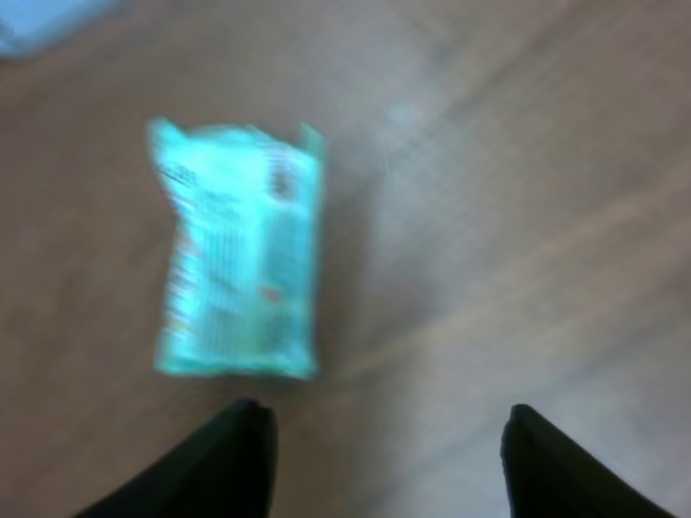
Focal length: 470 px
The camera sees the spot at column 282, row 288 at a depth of 25.5cm.
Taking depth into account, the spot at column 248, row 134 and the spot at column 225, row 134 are 1.2cm apart.
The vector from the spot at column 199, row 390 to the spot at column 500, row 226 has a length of 19.0cm.
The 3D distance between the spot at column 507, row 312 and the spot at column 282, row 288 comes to 12.5cm.
